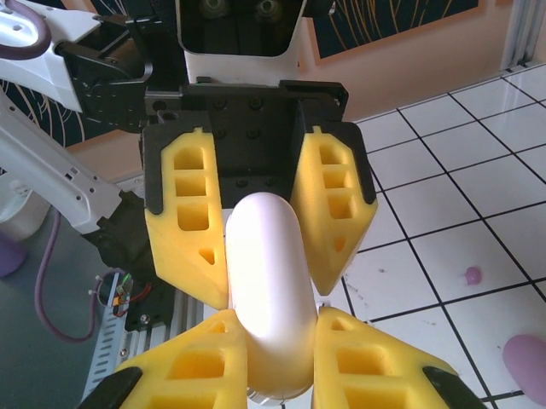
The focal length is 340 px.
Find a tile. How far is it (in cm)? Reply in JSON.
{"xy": [452, 250], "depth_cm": 42.7}
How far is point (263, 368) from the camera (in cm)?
7.7
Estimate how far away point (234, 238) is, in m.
0.099
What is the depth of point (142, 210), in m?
0.461
